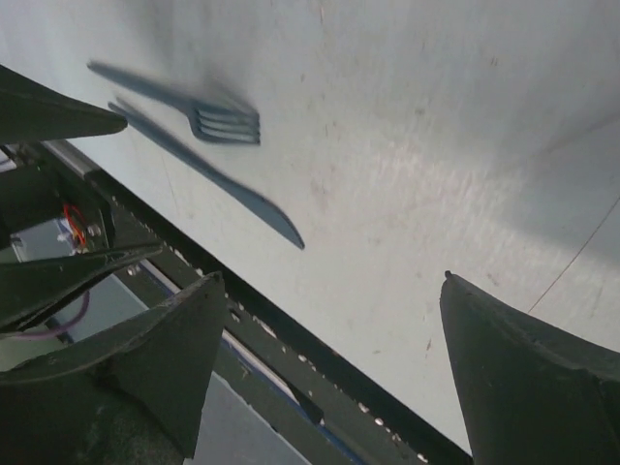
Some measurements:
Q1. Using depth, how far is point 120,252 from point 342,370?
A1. 6.1 in

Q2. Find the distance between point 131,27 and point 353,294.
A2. 8.4 in

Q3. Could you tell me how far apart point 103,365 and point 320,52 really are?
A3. 6.0 in

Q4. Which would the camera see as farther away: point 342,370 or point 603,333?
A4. Point 342,370

